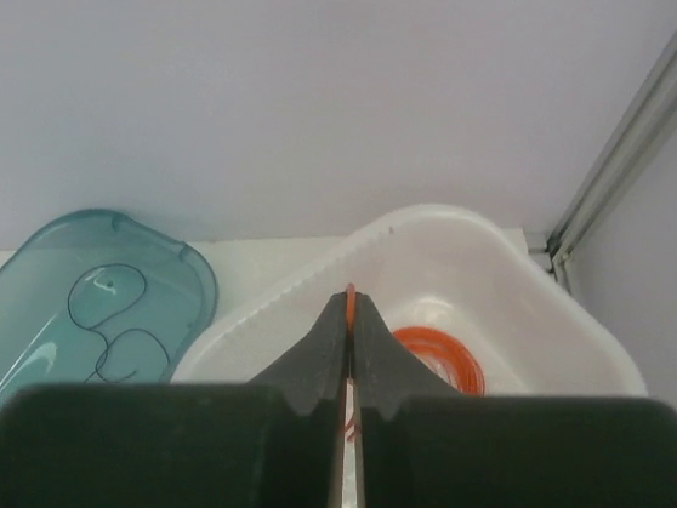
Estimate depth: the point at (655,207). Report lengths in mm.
435

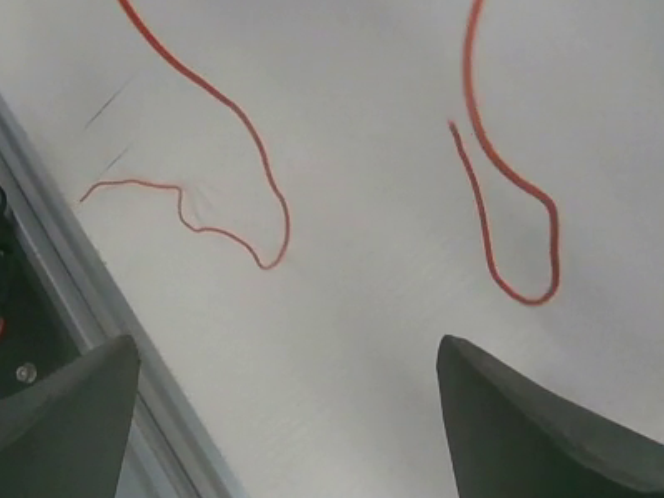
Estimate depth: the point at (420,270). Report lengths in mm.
355

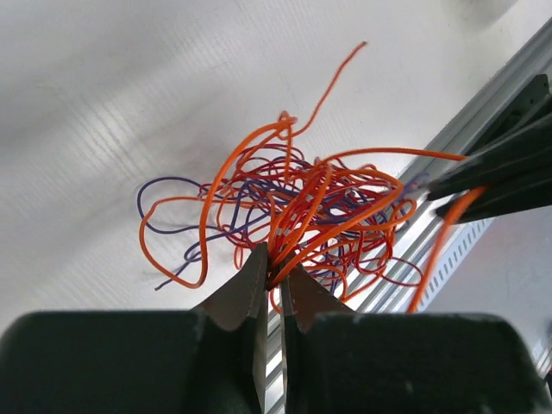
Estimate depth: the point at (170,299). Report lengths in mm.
231

